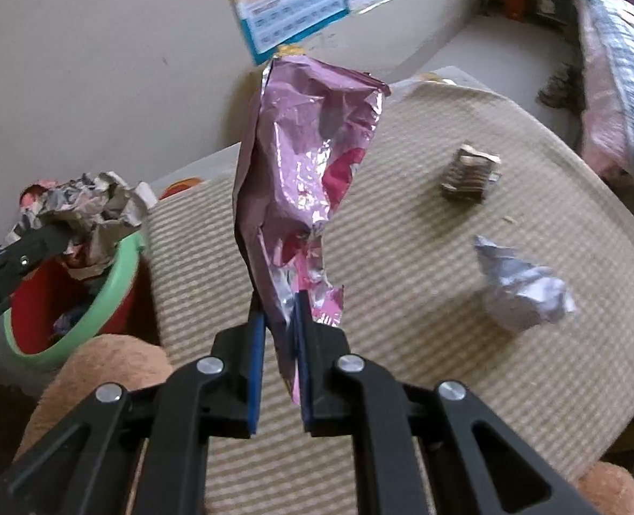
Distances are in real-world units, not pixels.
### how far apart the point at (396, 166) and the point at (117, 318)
349 mm

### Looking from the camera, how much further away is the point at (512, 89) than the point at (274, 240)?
983 mm

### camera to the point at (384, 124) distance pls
400 mm

